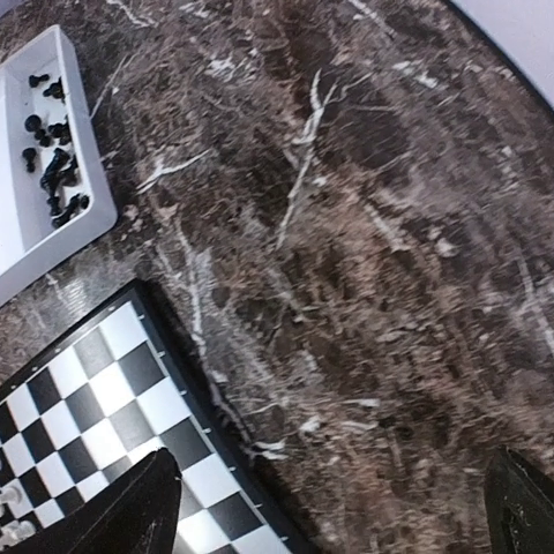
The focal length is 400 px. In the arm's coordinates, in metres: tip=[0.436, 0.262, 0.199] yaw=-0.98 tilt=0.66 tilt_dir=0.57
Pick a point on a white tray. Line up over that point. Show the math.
White tray: pixel (4, 216)
Spot straight below the gripper: (328, 406)
Offset right in the picture ~ -0.324 m
Offset up in the picture ~ 0.156 m
Picture right, in the arm's axes = (cos(yaw), sin(yaw)) = (cos(-0.98), sin(-0.98)) = (0.557, -0.830)
Picture up, in the arm's axes = (-sin(yaw), cos(yaw)) = (0.830, 0.557)
Move = offset right * picture right + offset up * picture up = -0.324 * (0.557, -0.830) + 0.156 * (0.830, 0.557) = (-0.051, 0.356) m
Target = tip + move = (0.436, 0.262) + (-0.051, 0.356) = (0.385, 0.618) m
Length of the move = sqrt((-0.051)**2 + 0.356**2) = 0.360 m
Lined up already (within 0.02 m)? 0.360 >= 0.02, so no
